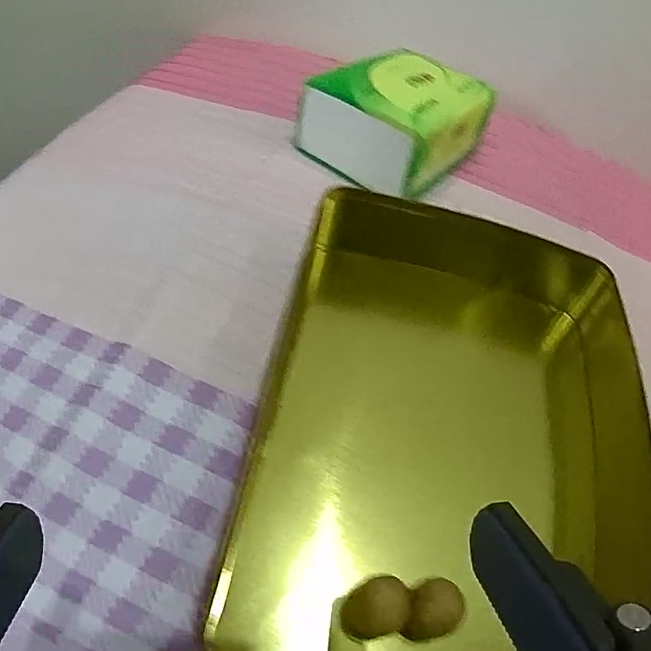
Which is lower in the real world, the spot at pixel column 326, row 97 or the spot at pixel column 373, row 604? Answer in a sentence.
The spot at pixel column 373, row 604 is lower.

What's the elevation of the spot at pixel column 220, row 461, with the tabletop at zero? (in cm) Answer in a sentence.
It's 0.0 cm up.

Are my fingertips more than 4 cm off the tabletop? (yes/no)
Yes

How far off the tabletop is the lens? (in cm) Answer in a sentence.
The camera is at 21.5 cm.

